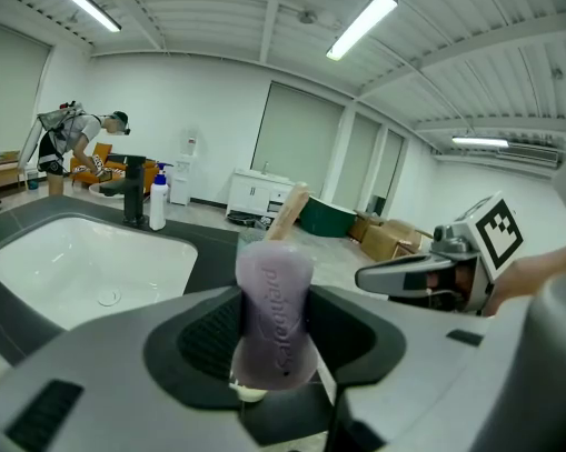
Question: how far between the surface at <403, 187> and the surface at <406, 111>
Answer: 163.4 centimetres

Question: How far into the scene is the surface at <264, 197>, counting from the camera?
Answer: 246.7 centimetres

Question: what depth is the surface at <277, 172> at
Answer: 290.0 centimetres

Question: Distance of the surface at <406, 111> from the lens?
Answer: 242.5 centimetres

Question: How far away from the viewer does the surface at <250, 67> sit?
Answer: 202.8 centimetres

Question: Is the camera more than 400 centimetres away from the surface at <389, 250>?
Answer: Nope

